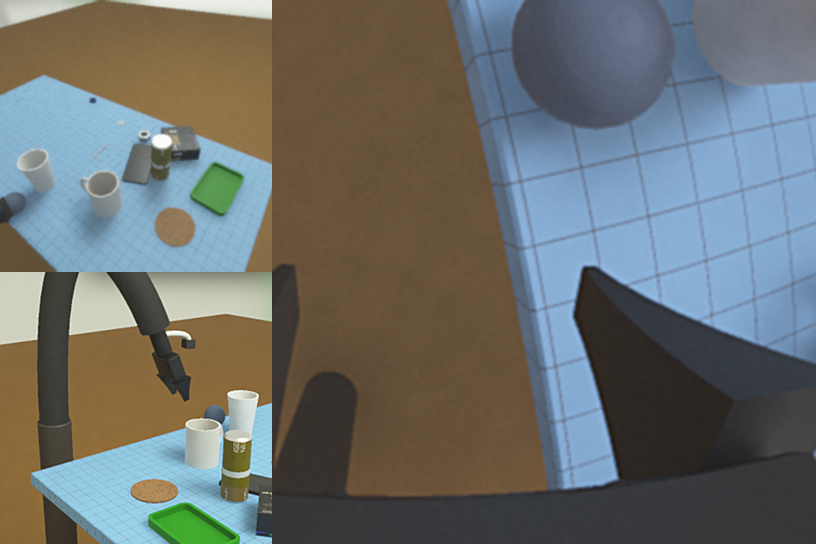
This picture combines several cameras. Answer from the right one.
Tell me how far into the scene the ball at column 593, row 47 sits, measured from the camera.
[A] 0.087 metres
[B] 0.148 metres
[B]
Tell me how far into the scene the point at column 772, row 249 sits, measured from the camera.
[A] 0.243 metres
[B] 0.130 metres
[A]
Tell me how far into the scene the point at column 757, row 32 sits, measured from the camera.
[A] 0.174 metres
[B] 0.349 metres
[A]
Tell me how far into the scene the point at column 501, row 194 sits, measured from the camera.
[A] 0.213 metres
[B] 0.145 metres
[A]
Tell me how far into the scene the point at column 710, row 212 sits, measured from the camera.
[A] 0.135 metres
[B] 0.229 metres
[B]
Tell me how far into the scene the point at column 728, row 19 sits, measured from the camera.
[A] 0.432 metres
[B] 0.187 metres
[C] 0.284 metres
[B]
